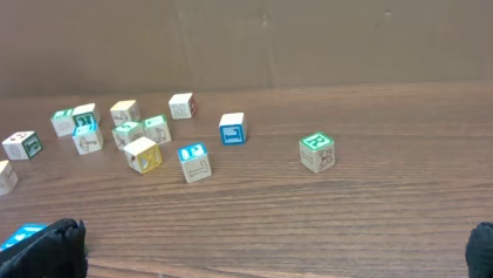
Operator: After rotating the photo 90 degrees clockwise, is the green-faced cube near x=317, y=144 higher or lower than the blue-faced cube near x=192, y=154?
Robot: lower
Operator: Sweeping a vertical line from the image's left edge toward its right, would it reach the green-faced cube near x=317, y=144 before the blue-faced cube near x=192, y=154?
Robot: no
